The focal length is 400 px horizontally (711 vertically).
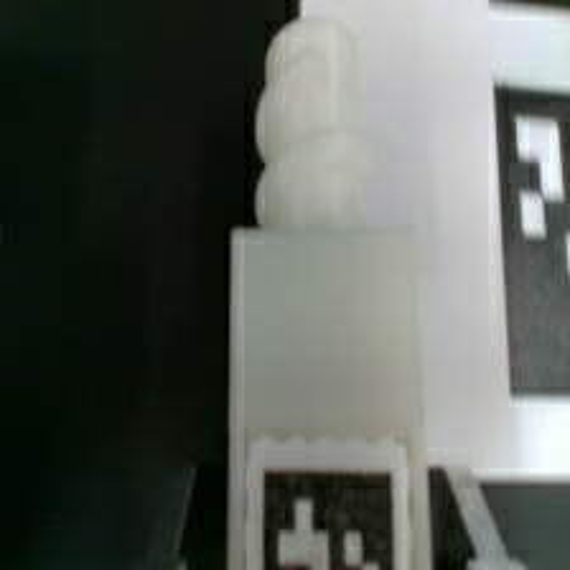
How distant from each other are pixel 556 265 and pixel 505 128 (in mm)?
24

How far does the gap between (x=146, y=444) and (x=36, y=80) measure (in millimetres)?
57

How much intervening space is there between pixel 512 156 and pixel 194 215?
85 millimetres

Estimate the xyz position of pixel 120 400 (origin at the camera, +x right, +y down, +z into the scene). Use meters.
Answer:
(-0.037, 0.015, 0.090)

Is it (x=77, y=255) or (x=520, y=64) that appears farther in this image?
(x=520, y=64)

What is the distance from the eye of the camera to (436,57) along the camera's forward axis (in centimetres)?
11.1

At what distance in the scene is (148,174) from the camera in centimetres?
9.8

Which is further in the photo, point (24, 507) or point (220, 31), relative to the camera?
point (220, 31)

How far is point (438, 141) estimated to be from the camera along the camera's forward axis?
0.107 m

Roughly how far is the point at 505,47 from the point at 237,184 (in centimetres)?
7.9

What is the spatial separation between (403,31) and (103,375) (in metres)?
0.091

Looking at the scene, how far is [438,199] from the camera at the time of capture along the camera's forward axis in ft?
0.344

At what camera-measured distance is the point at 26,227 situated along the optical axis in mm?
93

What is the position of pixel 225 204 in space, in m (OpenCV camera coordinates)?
(-0.016, -0.010, 0.098)

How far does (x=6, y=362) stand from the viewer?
3.47 inches

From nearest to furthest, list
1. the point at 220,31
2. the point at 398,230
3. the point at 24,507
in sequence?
the point at 398,230 → the point at 24,507 → the point at 220,31

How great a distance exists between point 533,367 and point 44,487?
0.377ft

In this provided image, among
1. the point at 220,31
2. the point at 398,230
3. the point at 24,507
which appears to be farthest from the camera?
the point at 220,31

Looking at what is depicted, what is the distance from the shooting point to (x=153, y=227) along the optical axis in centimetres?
9.6

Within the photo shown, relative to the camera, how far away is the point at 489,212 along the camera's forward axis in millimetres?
106

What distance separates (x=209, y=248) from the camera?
0.097 metres

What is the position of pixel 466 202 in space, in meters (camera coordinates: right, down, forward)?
(0.047, -0.012, 0.106)

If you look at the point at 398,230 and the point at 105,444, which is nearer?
the point at 398,230
